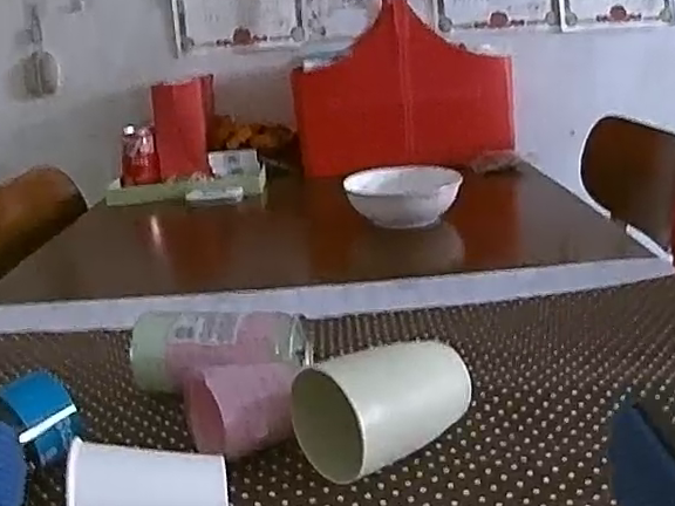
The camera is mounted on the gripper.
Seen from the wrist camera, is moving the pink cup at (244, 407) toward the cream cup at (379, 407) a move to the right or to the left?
Right.
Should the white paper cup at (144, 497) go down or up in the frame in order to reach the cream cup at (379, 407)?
Up.
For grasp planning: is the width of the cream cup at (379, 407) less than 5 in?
Yes.
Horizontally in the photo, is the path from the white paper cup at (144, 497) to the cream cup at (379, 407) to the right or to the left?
Right.
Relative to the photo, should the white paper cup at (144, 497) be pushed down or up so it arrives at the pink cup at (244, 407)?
Up.
